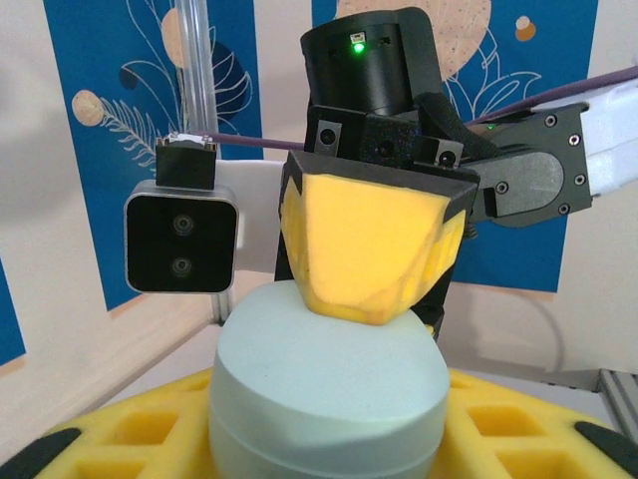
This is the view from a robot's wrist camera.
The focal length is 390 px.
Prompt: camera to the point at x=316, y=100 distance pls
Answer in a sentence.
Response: In this image, the depth of the point at x=316, y=100 is roughly 21.5 cm.

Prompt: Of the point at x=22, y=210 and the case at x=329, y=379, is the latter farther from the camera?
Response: No.

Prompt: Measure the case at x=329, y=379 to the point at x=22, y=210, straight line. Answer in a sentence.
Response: Going straight from the case at x=329, y=379 to the point at x=22, y=210 covers 57.8 cm.

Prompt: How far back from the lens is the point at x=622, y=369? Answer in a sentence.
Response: The point at x=622, y=369 lies at roughly 62.7 cm from the camera.

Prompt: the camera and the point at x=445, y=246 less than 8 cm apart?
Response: No.

